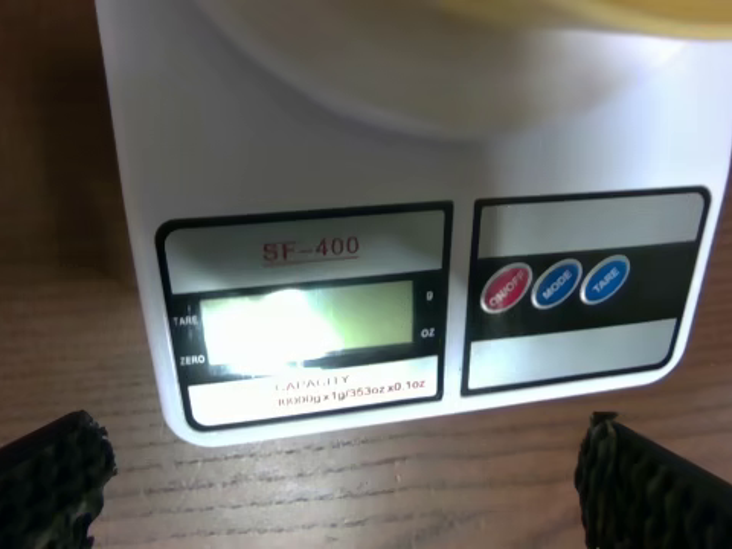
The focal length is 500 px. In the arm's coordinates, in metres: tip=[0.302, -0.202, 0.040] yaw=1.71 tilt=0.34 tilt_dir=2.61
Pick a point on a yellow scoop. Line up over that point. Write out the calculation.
Yellow scoop: at (654, 22)
Where the gripper would land: (317, 381)
Gap right in the image ≈ 0.029 m
Gap up in the image ≈ 0.070 m
Image right, in the arm's axes = (cos(yaw), sin(yaw)) = (cos(1.71), sin(1.71)) = (-0.139, 0.990)
Image up, in the arm's axes = (-sin(yaw), cos(yaw)) = (-0.990, -0.139)
Move = gap right × image right + gap up × image up = 0.029 × (-0.139, 0.990) + 0.070 × (-0.990, -0.139) = (-0.073, 0.019) m
Goal = tip + move = (0.302, -0.202) + (-0.073, 0.019) = (0.229, -0.183) m
Distance to move = √((-0.073)² + 0.019²) = 0.075 m
Lined up before moving (within 0.02 m)? 0.075 ≥ 0.02, so no
